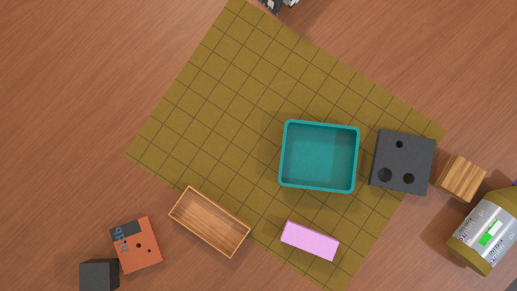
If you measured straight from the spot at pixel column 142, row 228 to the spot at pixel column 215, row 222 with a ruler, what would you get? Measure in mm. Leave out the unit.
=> 104
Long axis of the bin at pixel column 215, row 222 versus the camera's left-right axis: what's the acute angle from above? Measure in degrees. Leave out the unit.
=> 35
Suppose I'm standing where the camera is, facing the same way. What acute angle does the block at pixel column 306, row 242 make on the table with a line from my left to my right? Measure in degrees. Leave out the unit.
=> 22
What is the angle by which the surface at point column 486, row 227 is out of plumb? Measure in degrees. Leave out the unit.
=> 60
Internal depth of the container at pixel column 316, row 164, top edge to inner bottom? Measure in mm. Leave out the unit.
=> 32
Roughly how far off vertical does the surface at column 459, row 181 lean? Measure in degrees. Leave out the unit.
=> 90
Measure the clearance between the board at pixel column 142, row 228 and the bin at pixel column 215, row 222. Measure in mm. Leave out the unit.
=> 31
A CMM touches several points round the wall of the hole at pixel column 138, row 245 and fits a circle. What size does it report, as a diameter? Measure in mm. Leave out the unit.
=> 7
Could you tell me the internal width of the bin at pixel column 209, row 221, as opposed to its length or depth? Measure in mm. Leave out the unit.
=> 47
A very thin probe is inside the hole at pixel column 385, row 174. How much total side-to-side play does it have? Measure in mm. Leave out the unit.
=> 21
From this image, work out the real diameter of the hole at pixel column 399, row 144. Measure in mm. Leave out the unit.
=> 11
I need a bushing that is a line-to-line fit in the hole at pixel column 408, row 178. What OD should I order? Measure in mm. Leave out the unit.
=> 16
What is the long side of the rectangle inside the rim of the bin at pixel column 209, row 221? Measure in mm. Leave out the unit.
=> 104
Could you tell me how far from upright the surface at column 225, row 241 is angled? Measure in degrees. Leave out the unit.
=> 90
